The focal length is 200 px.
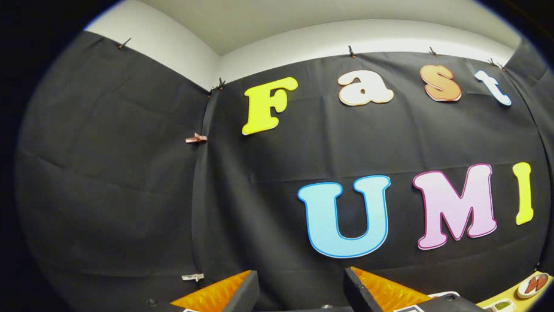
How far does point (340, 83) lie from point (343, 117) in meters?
0.204

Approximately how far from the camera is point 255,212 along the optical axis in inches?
29.41

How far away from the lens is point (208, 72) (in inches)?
49.72

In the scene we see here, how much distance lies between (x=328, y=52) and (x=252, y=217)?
101.1 cm

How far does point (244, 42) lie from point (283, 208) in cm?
143.4

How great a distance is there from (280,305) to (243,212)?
0.470 meters

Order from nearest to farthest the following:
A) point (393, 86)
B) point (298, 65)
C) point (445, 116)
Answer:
point (445, 116)
point (393, 86)
point (298, 65)

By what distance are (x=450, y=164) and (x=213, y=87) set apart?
1418mm

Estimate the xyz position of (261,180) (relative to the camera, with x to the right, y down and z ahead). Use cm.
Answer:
(-6.6, 11.8, 81.2)

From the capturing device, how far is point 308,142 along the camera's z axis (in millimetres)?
783

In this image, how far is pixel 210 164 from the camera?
94.4 centimetres

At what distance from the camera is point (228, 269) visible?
668mm

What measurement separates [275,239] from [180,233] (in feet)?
1.389

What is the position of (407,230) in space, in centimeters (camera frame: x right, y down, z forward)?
(42.9, 27.0, 47.9)

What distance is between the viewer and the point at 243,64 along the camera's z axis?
118.7 centimetres

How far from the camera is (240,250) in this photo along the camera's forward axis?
27.37 inches

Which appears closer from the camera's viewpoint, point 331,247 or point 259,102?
point 331,247

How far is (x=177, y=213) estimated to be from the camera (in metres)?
0.727

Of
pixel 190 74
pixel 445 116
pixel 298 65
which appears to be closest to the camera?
pixel 445 116

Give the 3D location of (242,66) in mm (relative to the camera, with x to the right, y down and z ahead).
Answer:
(-256, -713, 1184)

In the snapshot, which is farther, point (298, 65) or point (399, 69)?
point (298, 65)

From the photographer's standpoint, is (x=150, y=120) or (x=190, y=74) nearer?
(x=150, y=120)

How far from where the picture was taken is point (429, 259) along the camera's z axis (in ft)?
1.269
